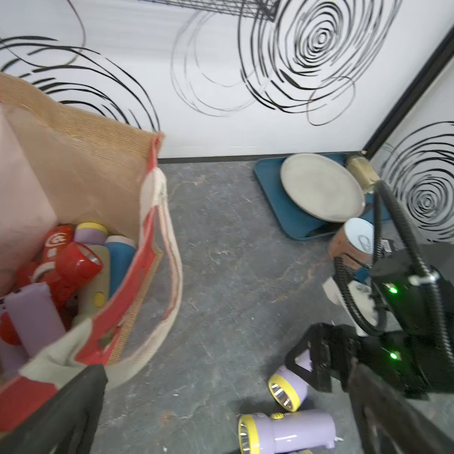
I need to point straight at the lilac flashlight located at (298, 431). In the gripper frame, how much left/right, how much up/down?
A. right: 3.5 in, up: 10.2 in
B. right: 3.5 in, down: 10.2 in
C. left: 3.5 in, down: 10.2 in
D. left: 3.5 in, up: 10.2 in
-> B.
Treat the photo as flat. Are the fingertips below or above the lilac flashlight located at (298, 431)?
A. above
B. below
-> A.
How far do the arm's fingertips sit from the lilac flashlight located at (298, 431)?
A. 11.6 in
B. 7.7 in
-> A.
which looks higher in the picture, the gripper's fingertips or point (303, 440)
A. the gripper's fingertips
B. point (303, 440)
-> A.
